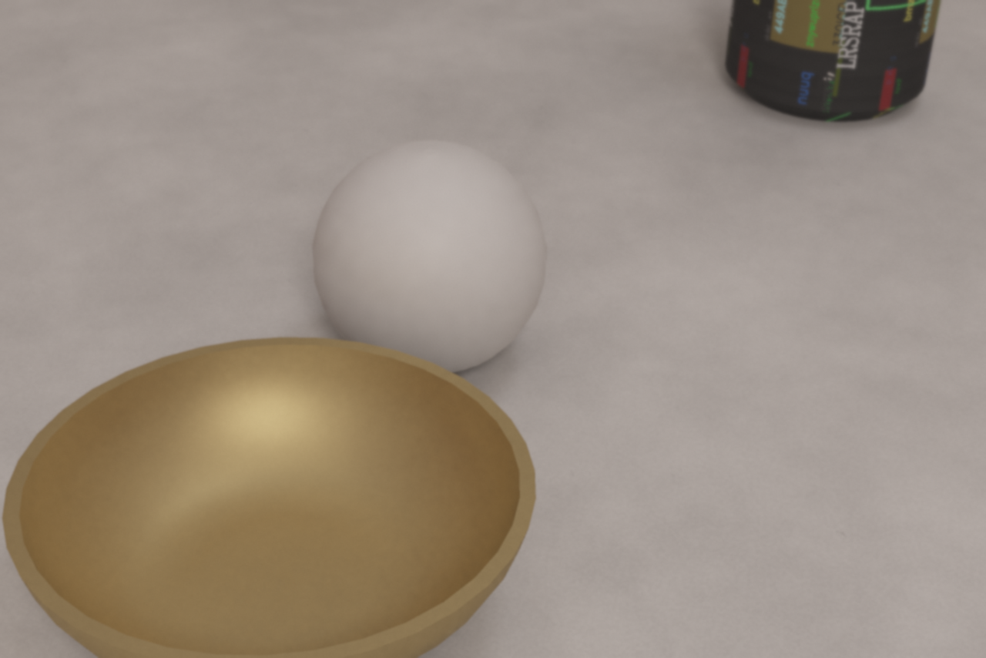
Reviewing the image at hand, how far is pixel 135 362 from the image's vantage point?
14.66 inches

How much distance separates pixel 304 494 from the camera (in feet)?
1.067

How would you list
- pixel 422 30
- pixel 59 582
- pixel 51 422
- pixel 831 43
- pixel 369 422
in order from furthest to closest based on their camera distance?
pixel 422 30
pixel 831 43
pixel 369 422
pixel 51 422
pixel 59 582

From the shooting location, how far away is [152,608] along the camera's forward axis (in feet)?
0.969

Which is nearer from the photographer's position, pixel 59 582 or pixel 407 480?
pixel 59 582

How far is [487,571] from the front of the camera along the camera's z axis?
27.1 centimetres

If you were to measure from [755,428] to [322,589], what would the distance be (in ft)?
0.366

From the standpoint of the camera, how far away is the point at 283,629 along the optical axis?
0.956 ft

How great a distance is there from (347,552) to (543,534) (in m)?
0.041

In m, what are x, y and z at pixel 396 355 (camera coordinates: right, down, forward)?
(-0.020, 0.006, 0.327)

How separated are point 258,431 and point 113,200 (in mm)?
138

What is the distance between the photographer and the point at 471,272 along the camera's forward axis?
1.109 feet

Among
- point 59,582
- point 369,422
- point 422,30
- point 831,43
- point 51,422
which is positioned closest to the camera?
point 59,582

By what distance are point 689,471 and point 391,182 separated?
0.091m

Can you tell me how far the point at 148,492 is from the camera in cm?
31.6

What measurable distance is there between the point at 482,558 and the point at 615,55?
284mm

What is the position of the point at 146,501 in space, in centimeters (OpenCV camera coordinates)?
(-7.0, 3.5, 31.5)

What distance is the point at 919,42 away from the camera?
0.485 metres

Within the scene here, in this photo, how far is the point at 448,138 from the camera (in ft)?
1.575

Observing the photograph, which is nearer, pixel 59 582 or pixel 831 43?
pixel 59 582

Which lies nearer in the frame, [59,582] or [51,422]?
[59,582]

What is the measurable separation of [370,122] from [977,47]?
0.223m

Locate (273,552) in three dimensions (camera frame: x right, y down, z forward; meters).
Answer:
(-0.044, 0.044, 0.310)
